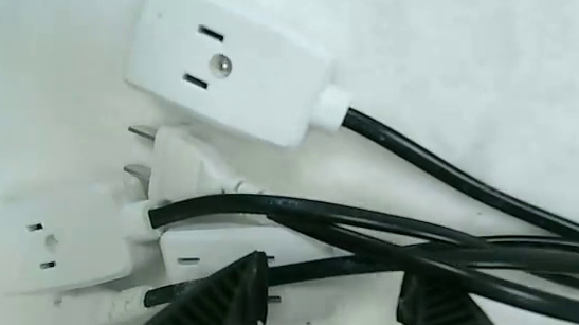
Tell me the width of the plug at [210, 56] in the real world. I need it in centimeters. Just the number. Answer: 2.8
